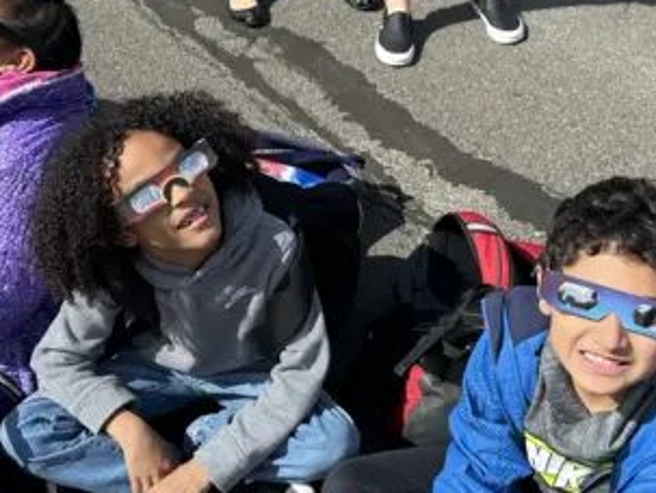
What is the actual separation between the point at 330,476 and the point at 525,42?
233 centimetres

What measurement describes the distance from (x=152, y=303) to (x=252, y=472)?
0.42 metres

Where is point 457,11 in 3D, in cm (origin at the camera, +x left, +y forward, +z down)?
(-51, 433, -92)

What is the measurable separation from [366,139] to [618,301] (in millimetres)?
1904

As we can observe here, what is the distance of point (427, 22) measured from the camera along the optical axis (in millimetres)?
4265

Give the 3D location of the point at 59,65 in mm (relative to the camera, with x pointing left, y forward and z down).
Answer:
(631, 2596, -425)

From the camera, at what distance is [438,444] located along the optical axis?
95.2 inches

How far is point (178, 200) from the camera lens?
84.5 inches

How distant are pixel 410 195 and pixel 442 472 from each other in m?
1.33

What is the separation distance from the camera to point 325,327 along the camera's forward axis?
2.46 metres

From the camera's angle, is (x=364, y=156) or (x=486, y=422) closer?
(x=486, y=422)

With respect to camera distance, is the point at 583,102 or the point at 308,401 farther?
the point at 583,102

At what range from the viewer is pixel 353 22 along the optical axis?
4310 mm

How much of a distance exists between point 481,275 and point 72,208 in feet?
3.21

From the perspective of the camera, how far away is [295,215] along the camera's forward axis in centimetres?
248

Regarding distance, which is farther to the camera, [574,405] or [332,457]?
[332,457]

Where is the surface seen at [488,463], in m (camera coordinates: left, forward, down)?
(-0.30, 2.12, 0.41)

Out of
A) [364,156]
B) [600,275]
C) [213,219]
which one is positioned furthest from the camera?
[364,156]

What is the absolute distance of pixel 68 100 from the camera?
8.22 feet

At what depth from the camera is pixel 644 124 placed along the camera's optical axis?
11.9 ft

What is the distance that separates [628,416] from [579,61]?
2.28 m

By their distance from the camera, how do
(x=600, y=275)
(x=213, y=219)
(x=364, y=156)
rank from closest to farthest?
(x=600, y=275), (x=213, y=219), (x=364, y=156)

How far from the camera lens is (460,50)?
13.4 feet
